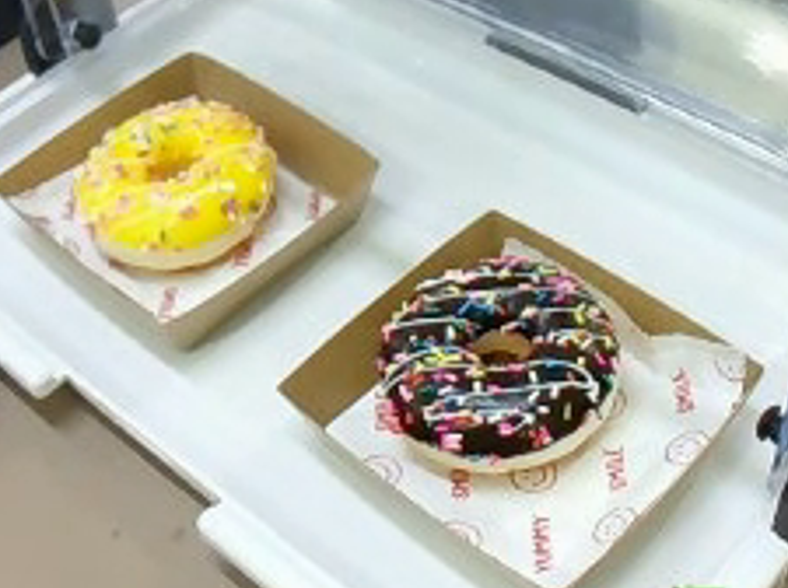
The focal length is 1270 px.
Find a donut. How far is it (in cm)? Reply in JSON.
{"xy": [502, 358], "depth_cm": 49.0}
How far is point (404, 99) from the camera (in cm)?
64.8
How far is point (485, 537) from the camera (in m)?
0.46
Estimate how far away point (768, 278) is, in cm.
53.9
